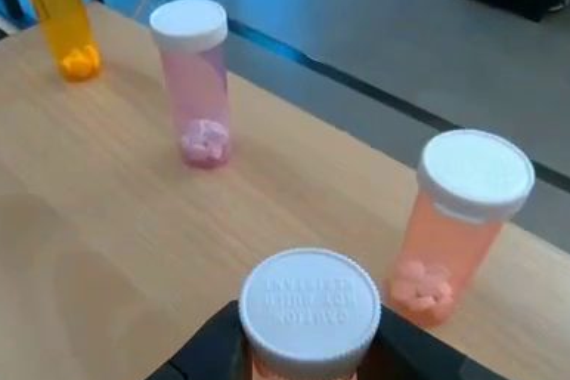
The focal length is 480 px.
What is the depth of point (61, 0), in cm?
21.8
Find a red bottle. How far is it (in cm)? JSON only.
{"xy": [459, 229], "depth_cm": 11.9}
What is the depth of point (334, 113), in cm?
179.4
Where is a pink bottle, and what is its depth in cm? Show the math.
Location: (194, 80)
Opposite edges: (166, 83), (227, 81)
Size in pixels = sqrt((227 - 166)**2 + (83 - 81)**2) = 61 px
Real size ~ 2.3 cm
Depth = focal length * real size / size in pixels = 480 * 2.3 / 61 = 18.1 cm
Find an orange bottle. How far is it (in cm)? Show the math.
Location: (68, 24)
Opposite edges: (41, 29), (86, 15)
Size in pixels = sqrt((86 - 41)**2 + (29 - 15)**2) = 47 px
Real size ~ 2.2 cm
Depth = focal length * real size / size in pixels = 480 * 2.2 / 47 = 22.5 cm
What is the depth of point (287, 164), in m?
0.204
